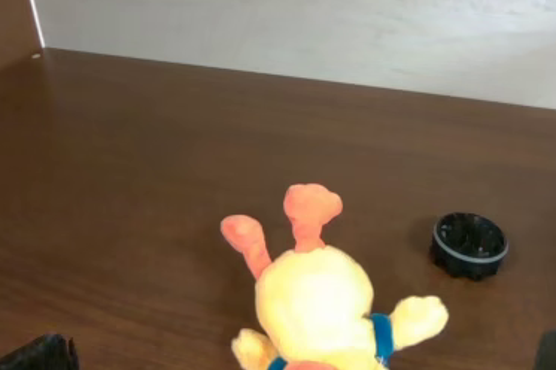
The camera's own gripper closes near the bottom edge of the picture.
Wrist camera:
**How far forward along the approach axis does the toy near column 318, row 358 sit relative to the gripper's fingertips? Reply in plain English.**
The toy is 106 mm ahead.

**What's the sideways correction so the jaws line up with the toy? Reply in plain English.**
I'd say 5 mm right.

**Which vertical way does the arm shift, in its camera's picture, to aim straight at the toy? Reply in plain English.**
In the picture, down.

